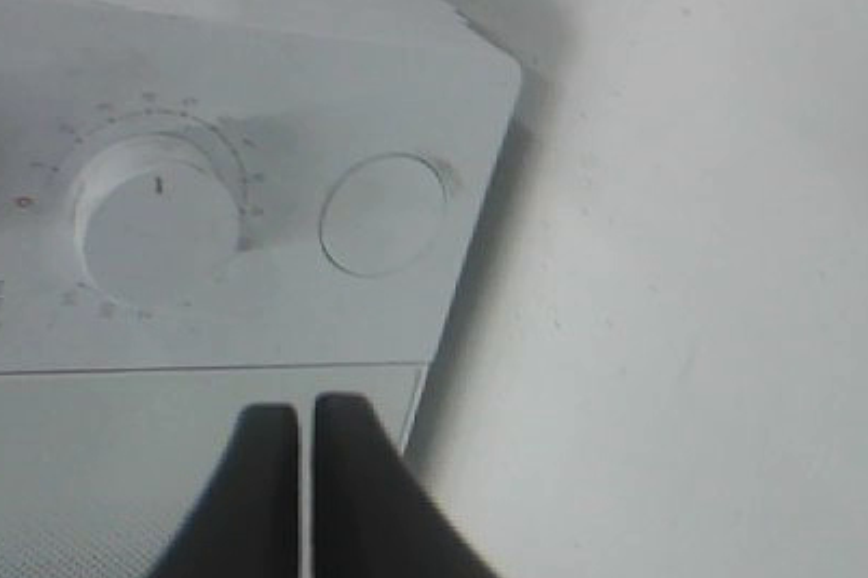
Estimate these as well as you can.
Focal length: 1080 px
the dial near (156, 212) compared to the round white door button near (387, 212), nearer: dial
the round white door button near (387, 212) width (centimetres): 3
